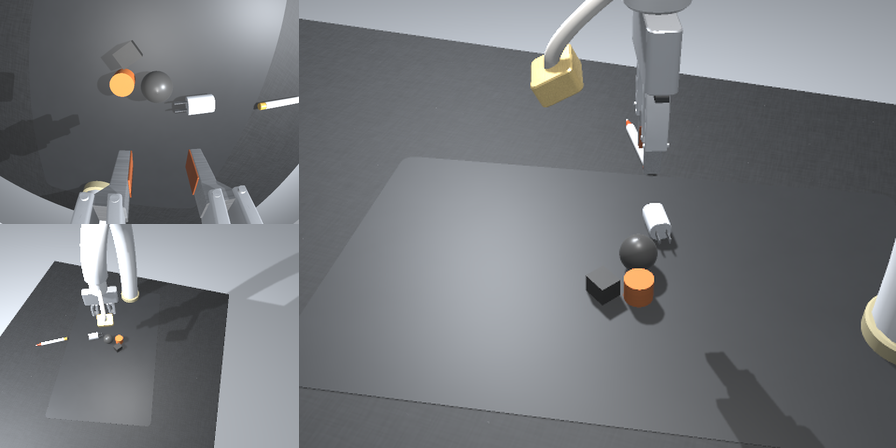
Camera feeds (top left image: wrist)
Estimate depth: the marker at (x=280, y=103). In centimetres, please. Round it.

25 centimetres.

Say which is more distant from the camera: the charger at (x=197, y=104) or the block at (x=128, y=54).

The charger.

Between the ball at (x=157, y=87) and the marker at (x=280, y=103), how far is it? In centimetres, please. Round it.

23 centimetres.

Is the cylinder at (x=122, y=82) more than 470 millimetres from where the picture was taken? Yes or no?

No.

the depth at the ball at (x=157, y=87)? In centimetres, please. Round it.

20 centimetres.

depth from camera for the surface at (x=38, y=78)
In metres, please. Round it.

0.24 metres.

